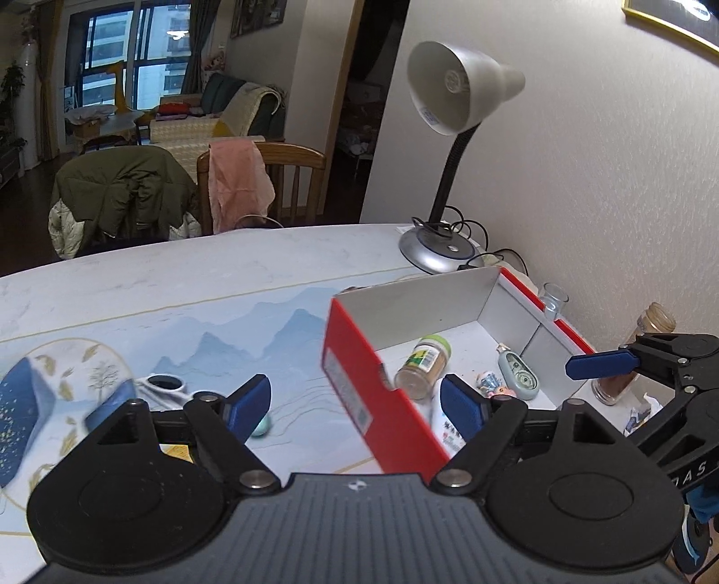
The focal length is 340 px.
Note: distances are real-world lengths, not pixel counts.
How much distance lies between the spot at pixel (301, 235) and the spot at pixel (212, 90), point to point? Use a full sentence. The distance of the spot at pixel (301, 235) from the spot at pixel (212, 90) is about 347.2 centimeters.
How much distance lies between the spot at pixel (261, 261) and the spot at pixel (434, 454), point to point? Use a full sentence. The distance of the spot at pixel (261, 261) from the spot at pixel (434, 454) is about 42.8 centimeters.
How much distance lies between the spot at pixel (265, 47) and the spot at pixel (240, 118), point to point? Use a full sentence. The distance of the spot at pixel (265, 47) from the spot at pixel (240, 118) is about 80.6 centimeters.
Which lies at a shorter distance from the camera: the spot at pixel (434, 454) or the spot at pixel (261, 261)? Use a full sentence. Of the spot at pixel (434, 454) and the spot at pixel (261, 261), nearest the camera position is the spot at pixel (434, 454).
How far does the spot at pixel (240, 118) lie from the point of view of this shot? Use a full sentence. Along the camera's viewing axis, the spot at pixel (240, 118) is 180.5 centimeters out.
